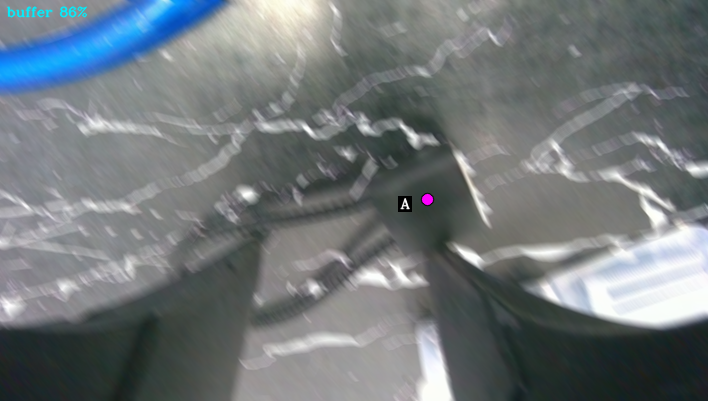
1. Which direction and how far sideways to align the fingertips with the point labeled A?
3.0 cm right
